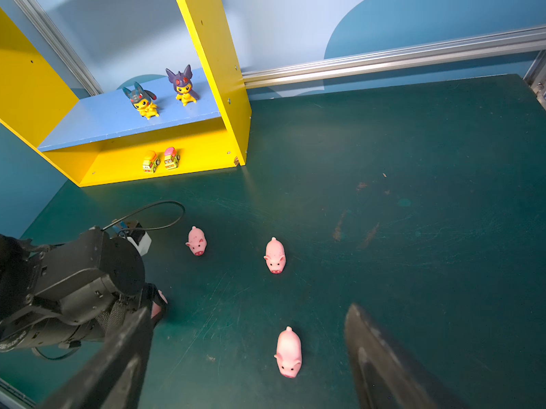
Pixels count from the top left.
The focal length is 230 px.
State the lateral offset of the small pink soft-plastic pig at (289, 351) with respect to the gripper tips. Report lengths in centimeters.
right by 6.0 cm

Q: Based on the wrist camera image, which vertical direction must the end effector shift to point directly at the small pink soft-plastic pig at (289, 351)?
down

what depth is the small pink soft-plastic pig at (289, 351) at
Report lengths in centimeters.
29.1 cm

